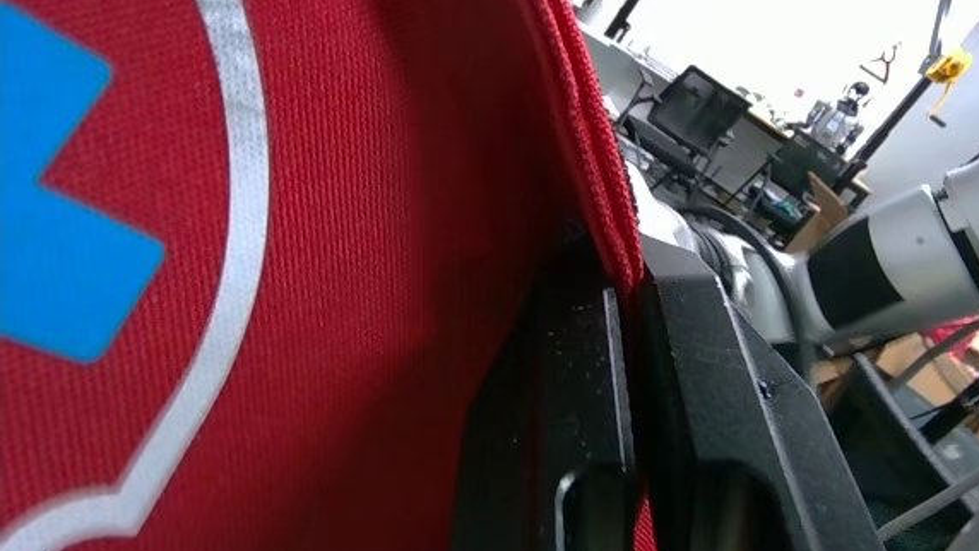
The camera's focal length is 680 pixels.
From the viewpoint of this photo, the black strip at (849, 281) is 33 centimeters away.
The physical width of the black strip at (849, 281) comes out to 3 centimeters.
